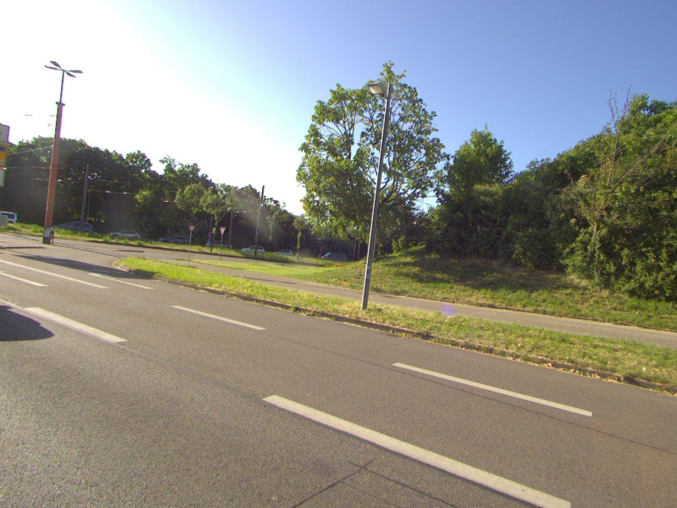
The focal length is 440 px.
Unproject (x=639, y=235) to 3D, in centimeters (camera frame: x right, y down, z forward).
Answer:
(1168, -71, 1661)

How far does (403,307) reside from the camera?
13920mm

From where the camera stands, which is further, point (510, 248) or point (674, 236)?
point (510, 248)

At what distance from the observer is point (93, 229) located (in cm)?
6003

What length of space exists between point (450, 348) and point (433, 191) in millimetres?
17712

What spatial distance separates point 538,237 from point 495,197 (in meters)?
5.06

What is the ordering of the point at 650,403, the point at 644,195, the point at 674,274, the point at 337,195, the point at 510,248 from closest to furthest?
the point at 650,403 < the point at 674,274 < the point at 644,195 < the point at 510,248 < the point at 337,195

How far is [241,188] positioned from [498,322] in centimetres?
7370

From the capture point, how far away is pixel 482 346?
30.6ft

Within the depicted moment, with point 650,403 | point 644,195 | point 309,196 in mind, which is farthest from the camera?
point 309,196

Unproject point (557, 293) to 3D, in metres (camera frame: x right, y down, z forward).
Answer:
(8.55, 1.50, 16.79)

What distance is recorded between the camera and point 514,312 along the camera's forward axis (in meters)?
15.2

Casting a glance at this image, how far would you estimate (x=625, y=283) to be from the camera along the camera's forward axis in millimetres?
16011

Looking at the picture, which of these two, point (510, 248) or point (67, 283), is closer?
point (67, 283)

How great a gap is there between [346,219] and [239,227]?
54031 millimetres

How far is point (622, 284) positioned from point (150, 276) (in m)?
17.8

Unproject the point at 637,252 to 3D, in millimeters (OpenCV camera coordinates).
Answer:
(11438, -33, 16362)

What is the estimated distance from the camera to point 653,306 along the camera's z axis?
14684mm

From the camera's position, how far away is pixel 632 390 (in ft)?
23.8

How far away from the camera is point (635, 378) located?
7.73 meters

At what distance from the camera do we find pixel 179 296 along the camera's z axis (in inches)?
501

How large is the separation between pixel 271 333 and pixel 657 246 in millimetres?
15202

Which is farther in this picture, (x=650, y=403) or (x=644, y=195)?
(x=644, y=195)
